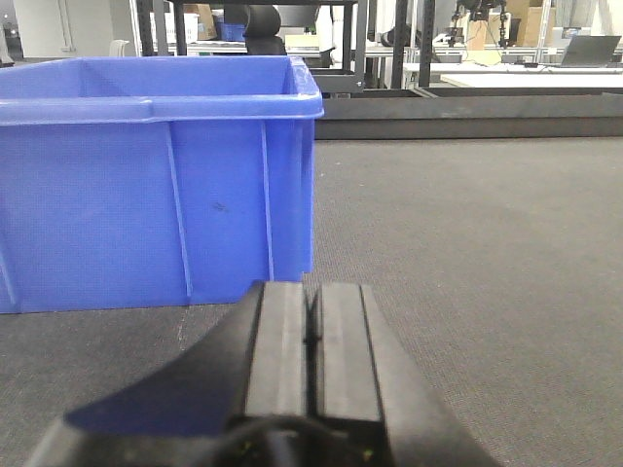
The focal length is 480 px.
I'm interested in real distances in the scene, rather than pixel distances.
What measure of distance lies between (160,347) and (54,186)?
0.456 ft

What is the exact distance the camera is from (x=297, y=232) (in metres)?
0.39

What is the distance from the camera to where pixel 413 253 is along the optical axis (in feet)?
1.65

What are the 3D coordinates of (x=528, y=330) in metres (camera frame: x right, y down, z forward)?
(0.176, 0.092, 0.374)

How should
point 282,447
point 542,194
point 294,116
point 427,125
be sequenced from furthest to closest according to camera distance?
1. point 427,125
2. point 542,194
3. point 294,116
4. point 282,447

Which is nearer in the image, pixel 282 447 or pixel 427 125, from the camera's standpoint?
pixel 282 447

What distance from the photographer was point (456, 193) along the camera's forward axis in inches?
27.09

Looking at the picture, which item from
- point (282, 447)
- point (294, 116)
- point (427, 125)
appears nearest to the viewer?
point (282, 447)

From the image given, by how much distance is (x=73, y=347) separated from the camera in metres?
0.35

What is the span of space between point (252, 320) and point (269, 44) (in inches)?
103.38

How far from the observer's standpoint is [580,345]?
0.36 m

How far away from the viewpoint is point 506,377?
1.065 ft

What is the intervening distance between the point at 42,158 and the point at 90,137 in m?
0.04

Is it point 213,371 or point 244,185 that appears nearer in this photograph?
point 213,371

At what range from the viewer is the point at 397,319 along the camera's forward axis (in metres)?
0.39

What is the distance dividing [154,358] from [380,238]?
0.29 metres

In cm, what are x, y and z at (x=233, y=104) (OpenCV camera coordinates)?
(-4.6, -7.3, 32.6)

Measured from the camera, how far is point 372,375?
87mm

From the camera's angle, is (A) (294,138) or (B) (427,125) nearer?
(A) (294,138)

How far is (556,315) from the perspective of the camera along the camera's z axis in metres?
0.39

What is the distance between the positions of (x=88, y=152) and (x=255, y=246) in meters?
0.14

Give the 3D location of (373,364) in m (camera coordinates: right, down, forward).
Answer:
(0.014, 0.028, 0.090)

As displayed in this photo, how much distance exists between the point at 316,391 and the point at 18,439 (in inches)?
10.58
